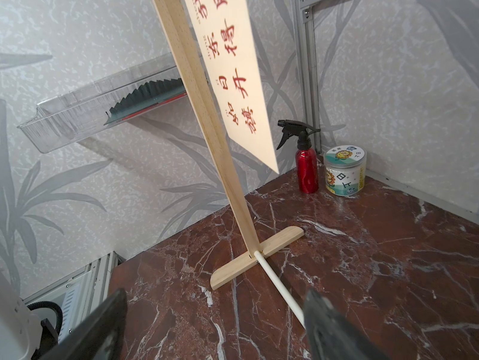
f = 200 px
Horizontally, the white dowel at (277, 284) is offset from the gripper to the right.
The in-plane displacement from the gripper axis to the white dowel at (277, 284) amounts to 4 in right and 9 in down.
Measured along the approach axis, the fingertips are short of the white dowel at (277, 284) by 7 in.
